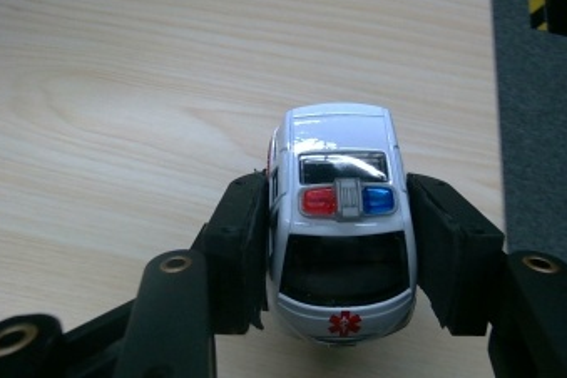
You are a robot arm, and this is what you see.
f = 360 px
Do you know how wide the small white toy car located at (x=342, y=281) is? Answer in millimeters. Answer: 31 mm.
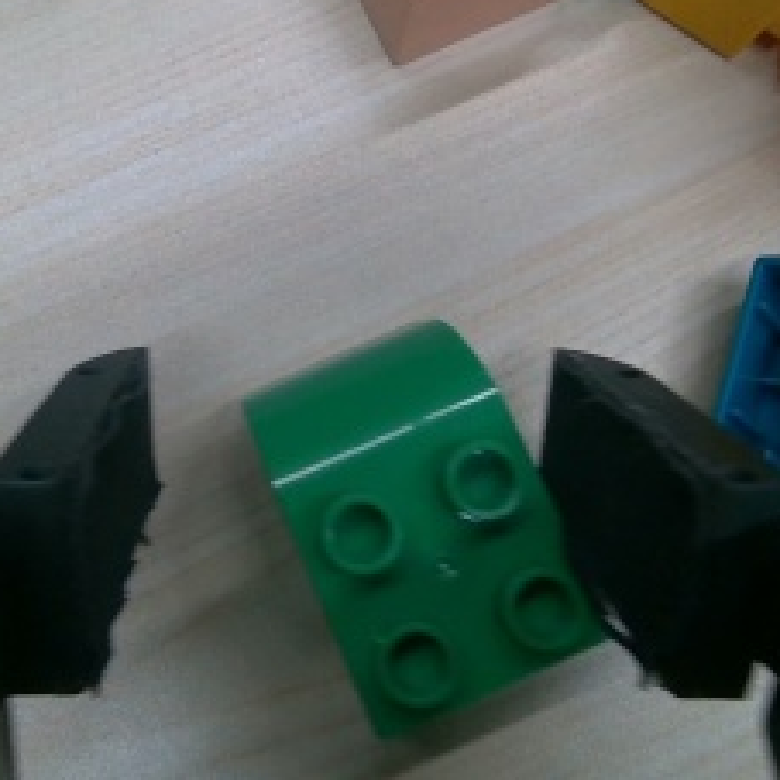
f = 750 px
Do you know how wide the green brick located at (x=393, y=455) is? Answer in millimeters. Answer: 28 mm.
